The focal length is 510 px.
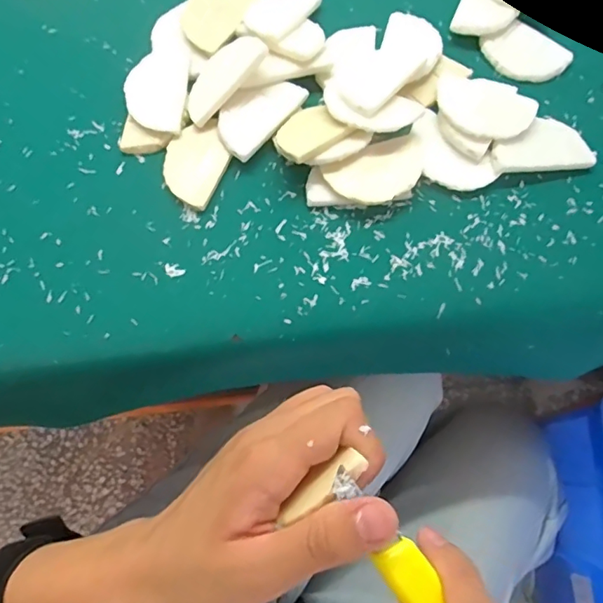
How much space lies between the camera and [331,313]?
327mm

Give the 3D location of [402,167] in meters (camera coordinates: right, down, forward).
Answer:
(0.067, -0.089, 0.344)

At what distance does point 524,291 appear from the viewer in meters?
0.330

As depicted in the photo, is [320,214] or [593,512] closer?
[320,214]

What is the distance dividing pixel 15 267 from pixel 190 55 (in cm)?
19.5

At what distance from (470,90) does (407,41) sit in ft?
0.201

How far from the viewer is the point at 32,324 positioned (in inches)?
13.02

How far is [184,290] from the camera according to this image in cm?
33.5

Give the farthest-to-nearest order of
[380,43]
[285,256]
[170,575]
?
[380,43] > [285,256] > [170,575]

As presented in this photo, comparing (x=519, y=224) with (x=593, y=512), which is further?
(x=593, y=512)

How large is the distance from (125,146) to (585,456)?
456 millimetres

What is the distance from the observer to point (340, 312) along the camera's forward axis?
327 mm

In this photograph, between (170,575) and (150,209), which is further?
(150,209)

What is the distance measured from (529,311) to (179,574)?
0.257 meters

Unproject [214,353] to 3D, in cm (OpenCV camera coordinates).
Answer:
(-5.6, 3.4, 33.2)

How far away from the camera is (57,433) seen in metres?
1.032

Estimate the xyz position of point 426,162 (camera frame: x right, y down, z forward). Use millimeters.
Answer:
(84, -94, 346)

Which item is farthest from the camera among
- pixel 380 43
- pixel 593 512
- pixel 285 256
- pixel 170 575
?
pixel 593 512

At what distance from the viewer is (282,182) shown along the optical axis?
0.357m

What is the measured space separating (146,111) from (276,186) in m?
0.109

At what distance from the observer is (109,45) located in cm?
39.4

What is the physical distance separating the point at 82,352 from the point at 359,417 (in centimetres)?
20.4

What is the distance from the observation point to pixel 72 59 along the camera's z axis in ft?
1.290
